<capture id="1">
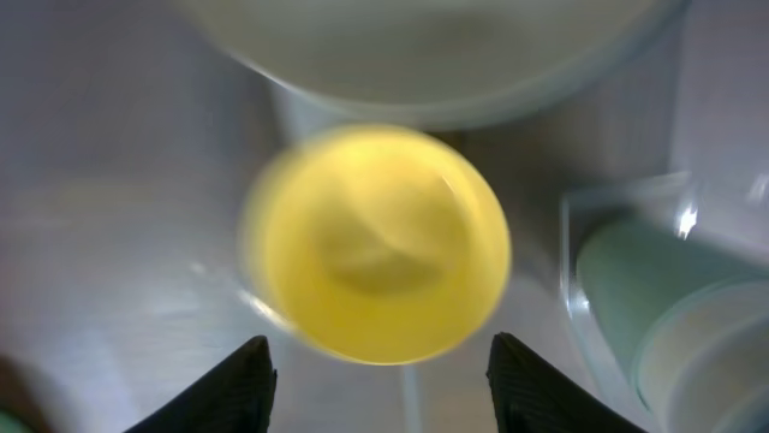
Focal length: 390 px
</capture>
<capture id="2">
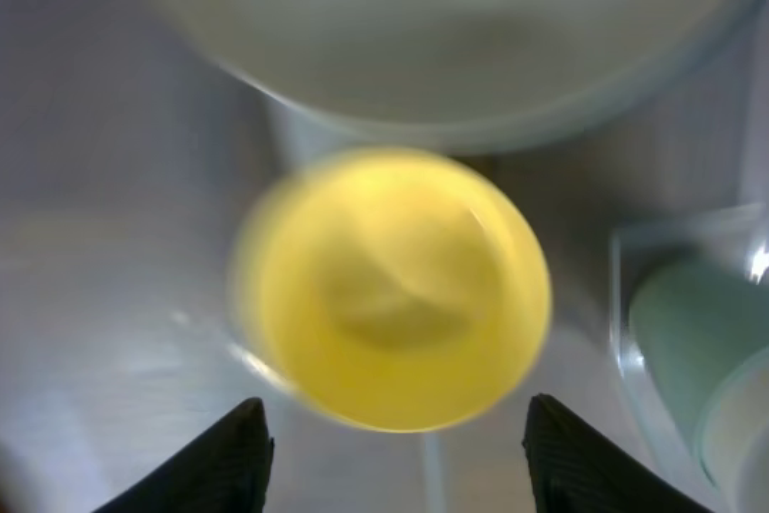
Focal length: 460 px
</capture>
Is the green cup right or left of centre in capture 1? right
